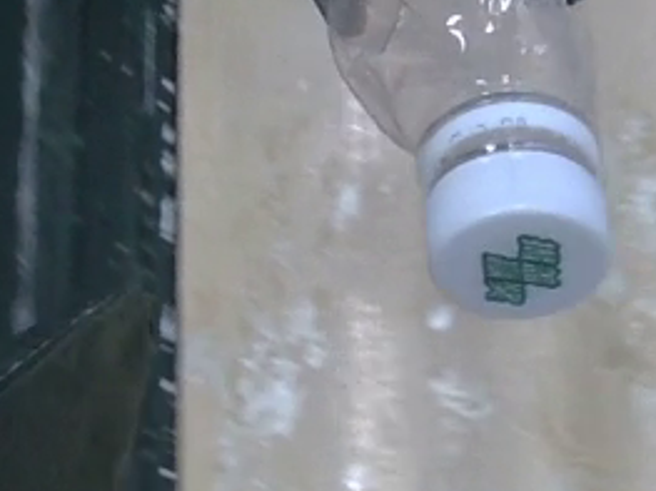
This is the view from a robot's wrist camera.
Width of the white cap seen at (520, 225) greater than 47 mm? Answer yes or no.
no
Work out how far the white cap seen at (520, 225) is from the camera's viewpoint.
14.8 cm
